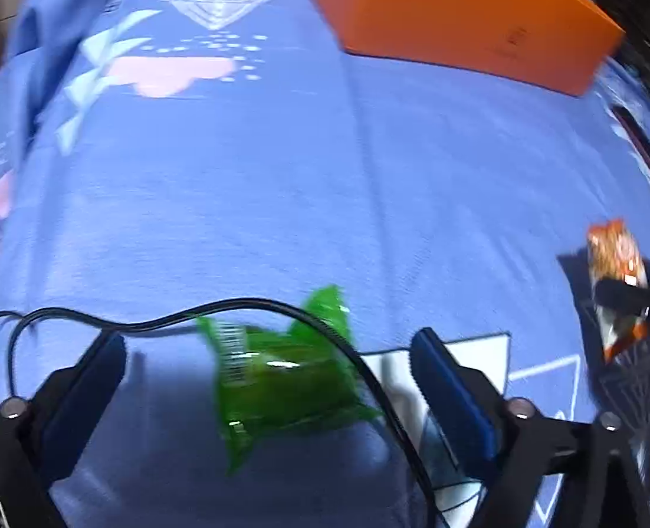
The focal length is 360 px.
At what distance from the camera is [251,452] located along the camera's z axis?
12.7cm

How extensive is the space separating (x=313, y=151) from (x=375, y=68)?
0.110 meters

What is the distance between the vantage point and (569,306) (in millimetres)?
194

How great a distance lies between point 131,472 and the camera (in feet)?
0.366

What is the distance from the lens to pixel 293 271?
0.164 m

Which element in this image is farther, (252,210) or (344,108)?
(344,108)

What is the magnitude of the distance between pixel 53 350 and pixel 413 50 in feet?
1.032

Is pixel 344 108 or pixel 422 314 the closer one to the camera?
pixel 422 314

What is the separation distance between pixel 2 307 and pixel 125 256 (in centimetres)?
13.7

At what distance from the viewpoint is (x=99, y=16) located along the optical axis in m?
0.243

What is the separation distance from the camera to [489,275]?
0.618ft

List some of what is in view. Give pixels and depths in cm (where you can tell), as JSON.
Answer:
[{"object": "black cable", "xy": [154, 323]}, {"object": "green snack packet", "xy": [284, 376], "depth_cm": 12.5}]

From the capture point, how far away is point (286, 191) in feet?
0.594

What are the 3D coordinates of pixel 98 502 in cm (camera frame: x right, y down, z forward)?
(-8.5, 10.0, 10.2)

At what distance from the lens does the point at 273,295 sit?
15.7 centimetres

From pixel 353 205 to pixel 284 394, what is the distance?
0.337 feet

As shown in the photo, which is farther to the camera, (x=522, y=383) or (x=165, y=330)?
(x=522, y=383)

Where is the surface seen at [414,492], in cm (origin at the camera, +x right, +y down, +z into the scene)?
(4.3, 9.9, 13.3)
